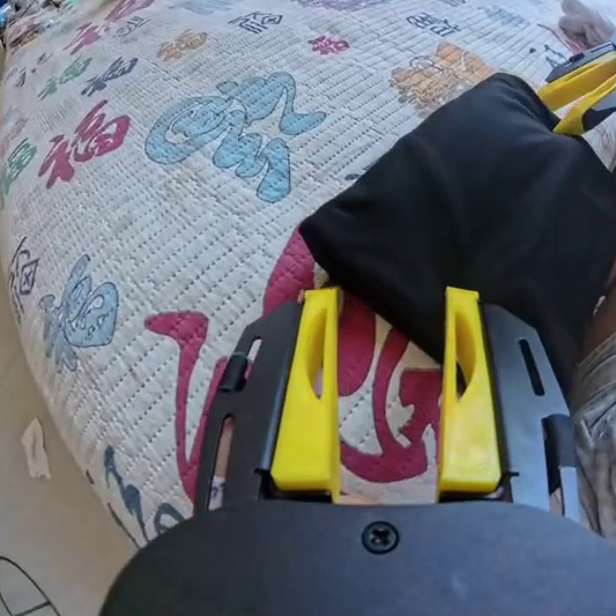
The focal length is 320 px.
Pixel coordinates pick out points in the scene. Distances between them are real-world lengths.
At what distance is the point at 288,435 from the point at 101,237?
0.240 meters

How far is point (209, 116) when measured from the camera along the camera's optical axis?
278 millimetres

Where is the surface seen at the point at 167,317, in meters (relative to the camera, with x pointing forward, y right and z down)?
(0.199, -0.089, 0.007)

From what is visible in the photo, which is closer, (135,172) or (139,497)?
(139,497)

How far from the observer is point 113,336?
0.653 feet

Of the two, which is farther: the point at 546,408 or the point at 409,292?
the point at 409,292

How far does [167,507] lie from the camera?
16.3 cm

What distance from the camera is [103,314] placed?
8.11 inches

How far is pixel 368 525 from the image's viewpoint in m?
0.049

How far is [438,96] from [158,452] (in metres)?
0.375

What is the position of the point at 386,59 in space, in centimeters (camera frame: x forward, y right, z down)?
(28.8, 7.3, -27.7)

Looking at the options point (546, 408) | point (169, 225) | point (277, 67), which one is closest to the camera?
point (546, 408)

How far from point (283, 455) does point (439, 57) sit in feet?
1.394

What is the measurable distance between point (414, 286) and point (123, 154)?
29.3 cm

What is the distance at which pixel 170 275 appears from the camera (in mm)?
211

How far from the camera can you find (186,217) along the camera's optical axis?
23.1cm

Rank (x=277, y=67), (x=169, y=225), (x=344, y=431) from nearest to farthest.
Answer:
1. (x=344, y=431)
2. (x=169, y=225)
3. (x=277, y=67)

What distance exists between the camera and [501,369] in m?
0.076

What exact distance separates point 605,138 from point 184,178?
47.7cm

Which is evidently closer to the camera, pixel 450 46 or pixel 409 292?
pixel 409 292

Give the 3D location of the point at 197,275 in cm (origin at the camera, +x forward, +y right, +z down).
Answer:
(20.9, -7.3, -2.0)

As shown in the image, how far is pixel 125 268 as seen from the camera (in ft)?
0.711

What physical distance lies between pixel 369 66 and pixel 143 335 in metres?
0.330
